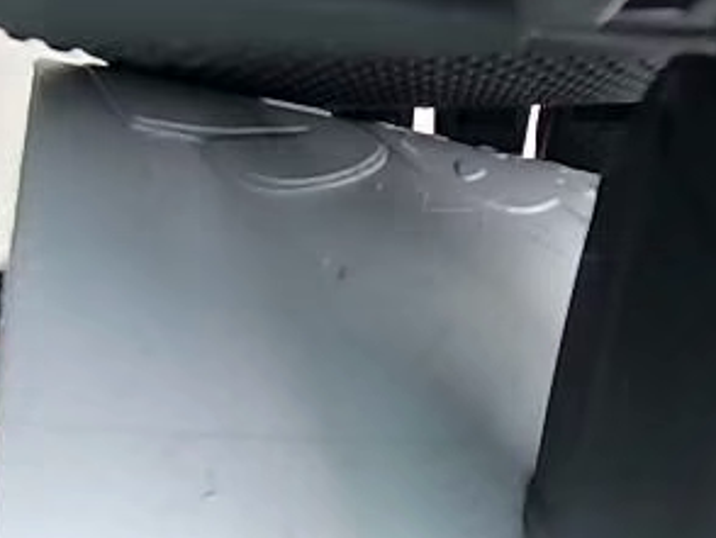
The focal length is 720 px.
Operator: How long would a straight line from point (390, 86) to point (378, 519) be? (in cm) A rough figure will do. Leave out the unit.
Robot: 5
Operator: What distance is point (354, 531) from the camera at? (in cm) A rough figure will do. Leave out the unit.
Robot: 7
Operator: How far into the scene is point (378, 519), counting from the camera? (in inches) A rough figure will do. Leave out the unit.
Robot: 3
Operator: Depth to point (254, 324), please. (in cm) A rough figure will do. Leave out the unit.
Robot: 7
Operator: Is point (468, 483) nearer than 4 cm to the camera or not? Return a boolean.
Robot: False
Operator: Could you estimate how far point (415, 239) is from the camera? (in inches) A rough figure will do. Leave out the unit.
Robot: 3
